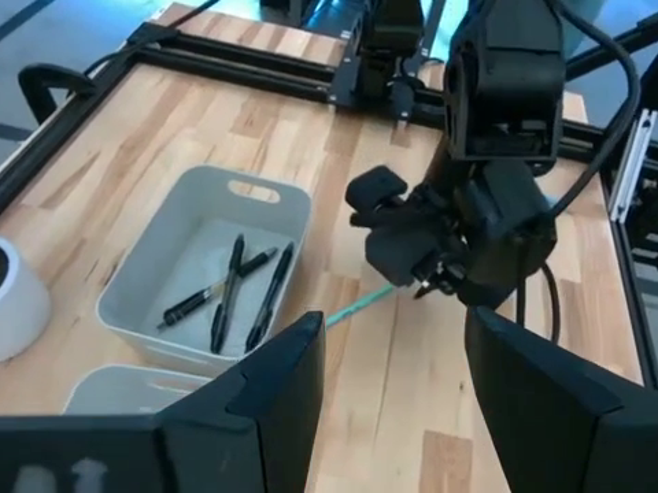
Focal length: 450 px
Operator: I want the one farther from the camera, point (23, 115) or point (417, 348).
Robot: point (23, 115)
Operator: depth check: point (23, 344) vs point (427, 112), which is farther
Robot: point (427, 112)
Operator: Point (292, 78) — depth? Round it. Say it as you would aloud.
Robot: sixty-eight centimetres
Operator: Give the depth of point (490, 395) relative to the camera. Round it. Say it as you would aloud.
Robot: nine centimetres
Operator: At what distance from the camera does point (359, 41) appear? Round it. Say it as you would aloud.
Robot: fifty-nine centimetres
